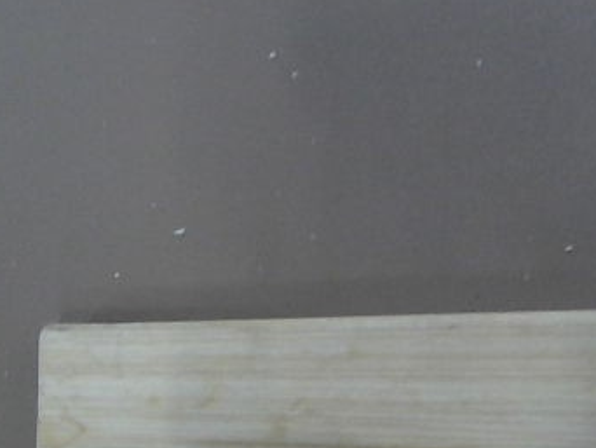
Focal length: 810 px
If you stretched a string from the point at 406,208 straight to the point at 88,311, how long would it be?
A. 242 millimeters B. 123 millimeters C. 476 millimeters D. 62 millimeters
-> B. 123 millimeters
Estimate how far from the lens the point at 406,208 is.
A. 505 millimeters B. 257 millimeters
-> B. 257 millimeters
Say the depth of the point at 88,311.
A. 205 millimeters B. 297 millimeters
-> B. 297 millimeters
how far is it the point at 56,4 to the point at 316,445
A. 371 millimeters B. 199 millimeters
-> B. 199 millimeters
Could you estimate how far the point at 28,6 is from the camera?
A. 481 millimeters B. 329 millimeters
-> B. 329 millimeters
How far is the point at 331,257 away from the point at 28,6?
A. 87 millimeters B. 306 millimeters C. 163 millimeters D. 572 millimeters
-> C. 163 millimeters
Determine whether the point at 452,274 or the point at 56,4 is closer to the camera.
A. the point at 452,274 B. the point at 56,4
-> A. the point at 452,274
